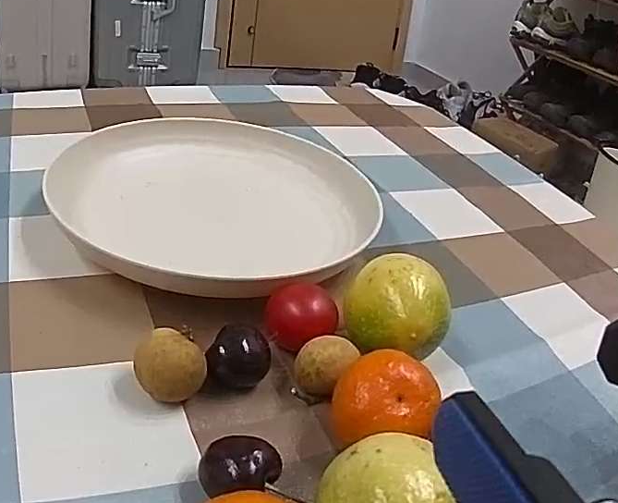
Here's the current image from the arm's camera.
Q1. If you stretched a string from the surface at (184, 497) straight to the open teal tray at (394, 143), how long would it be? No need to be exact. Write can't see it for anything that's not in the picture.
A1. can't see it

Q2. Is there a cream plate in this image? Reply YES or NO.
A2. YES.

